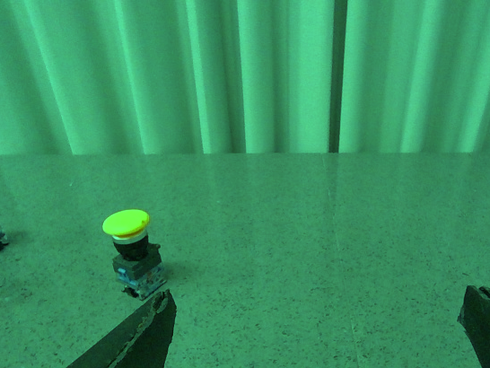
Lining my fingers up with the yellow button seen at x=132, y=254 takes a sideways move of 0.136m left.
